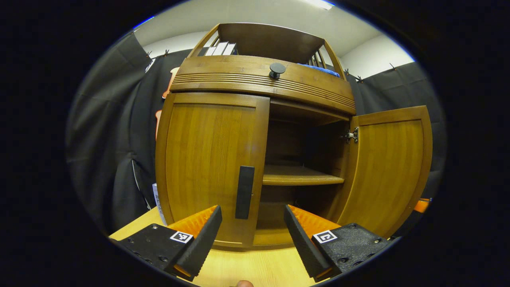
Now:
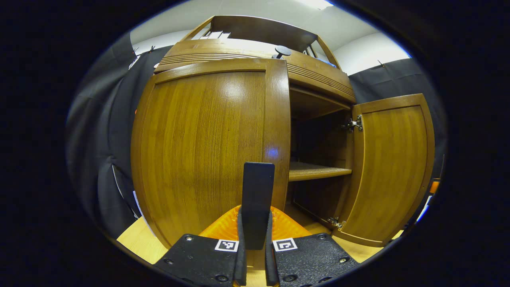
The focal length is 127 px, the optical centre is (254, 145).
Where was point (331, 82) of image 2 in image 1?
[329, 94]
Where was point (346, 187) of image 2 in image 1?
[338, 195]
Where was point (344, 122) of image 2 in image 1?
[343, 132]
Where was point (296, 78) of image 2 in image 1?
[291, 94]
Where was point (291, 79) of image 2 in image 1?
[285, 96]
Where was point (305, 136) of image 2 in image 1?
[310, 143]
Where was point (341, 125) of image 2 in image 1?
[340, 135]
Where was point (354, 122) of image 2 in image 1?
[350, 134]
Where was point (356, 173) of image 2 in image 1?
[347, 183]
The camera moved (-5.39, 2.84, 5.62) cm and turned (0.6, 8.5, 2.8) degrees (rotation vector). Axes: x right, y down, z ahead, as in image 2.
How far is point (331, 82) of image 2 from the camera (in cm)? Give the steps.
Same point in image 1: (329, 94)
Lens distortion: too large to triangulate
Depth by eye ≈ 26.5 cm
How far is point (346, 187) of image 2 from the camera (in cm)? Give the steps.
Same point in image 1: (338, 195)
Lens distortion: too large to triangulate
Depth by eye ≈ 30.4 cm
